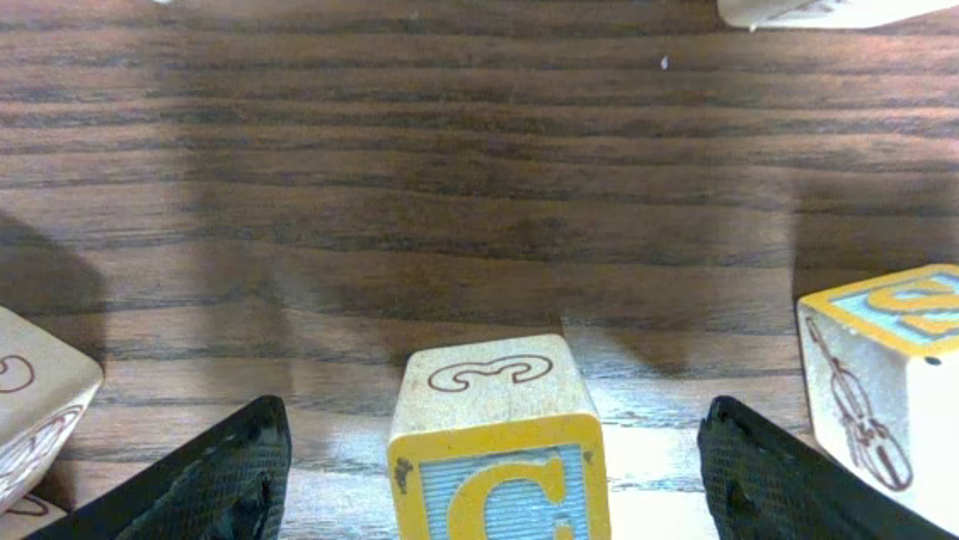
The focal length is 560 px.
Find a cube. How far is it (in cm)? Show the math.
Pixel: (496, 443)
Endpoints: (390, 451), (600, 435)
Span in the image = √((600 - 390)² + (451 - 435)²) = 211 px
Physical span ≈ 2.8 cm
Depth = focal length × physical span / span in the image = 560 × 2.8 / 211 = 7.4 cm
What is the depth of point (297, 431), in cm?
10.6
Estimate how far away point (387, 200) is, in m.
0.10
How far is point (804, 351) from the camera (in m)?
0.10
